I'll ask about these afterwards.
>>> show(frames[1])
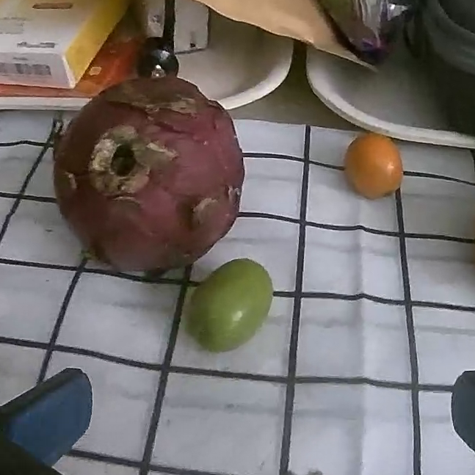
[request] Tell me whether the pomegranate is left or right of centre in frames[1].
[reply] Left.
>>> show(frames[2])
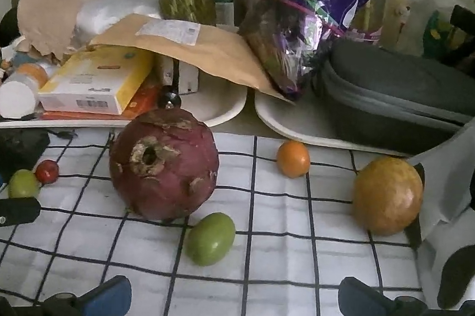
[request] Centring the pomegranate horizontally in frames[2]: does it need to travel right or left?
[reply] Right.
